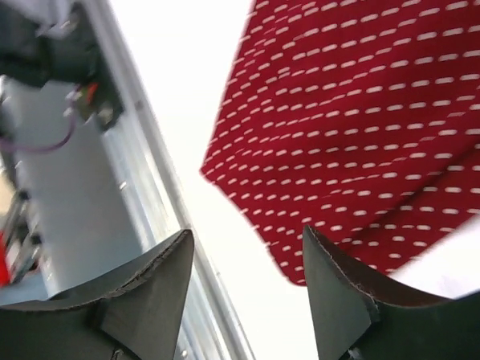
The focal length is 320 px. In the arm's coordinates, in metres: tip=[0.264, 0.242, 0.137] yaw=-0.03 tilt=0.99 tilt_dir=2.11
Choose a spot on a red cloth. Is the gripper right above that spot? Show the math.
Red cloth: pixel (364, 127)
Going straight down, the gripper lands at: (335, 210)
Gap right in the image ≈ 0.018 m
Gap up in the image ≈ 0.055 m
Image right, in the arm's axes = (cos(yaw), sin(yaw)) = (cos(-0.03), sin(-0.03)) = (1.000, -0.030)
Image up, in the arm's axes = (-sin(yaw), cos(yaw)) = (0.030, 1.000)
Move = gap right × image right + gap up × image up = 0.018 × (1.000, -0.030) + 0.055 × (0.030, 1.000) = (0.020, 0.054) m
Goal = tip + move = (0.264, 0.242) + (0.020, 0.054) = (0.284, 0.296) m
Length of the move = √(0.020² + 0.054²) = 0.058 m
Lined up (within 0.02 m)? 0.058 ≥ 0.02, so no
